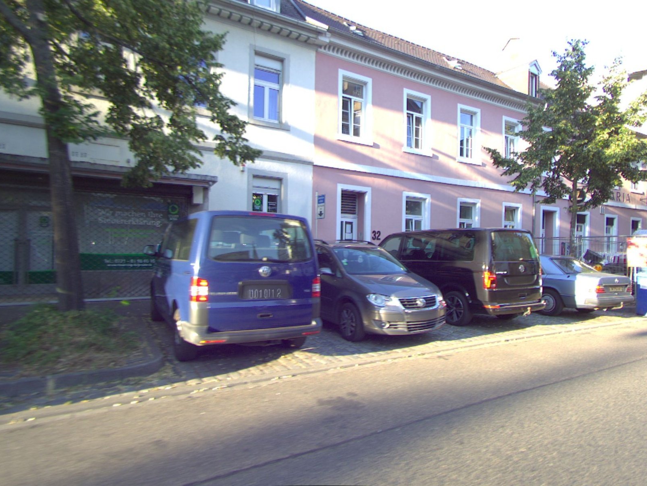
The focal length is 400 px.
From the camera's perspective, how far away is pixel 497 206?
1826 centimetres

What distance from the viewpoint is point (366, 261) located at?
8.65 m

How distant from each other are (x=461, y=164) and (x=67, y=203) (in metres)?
15.1

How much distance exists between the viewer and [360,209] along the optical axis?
14.7 m

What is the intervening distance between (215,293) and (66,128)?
3488 mm

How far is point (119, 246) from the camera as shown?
11.2 metres

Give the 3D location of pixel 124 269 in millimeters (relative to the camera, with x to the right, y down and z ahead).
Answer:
(-5263, 688, 10551)

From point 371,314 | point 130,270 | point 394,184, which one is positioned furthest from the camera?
point 394,184

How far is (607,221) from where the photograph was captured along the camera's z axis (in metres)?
23.5

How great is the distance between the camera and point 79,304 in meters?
5.92

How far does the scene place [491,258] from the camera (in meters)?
7.60

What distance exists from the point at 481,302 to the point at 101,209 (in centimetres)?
940

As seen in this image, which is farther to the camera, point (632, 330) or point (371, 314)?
point (632, 330)

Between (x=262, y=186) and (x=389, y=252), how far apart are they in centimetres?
607

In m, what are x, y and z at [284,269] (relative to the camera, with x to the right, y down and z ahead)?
(-0.50, 0.33, 5.21)

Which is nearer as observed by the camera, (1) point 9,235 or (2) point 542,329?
(2) point 542,329

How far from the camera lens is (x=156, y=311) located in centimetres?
784

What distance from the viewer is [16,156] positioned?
8.24m

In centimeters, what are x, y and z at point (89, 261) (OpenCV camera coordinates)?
(-599, 45, 1021)

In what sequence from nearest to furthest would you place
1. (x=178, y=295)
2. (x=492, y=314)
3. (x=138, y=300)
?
(x=178, y=295) < (x=492, y=314) < (x=138, y=300)

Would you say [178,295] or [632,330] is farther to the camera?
[632,330]

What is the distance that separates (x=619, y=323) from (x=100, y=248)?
12.8 m

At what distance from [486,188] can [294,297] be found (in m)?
15.0
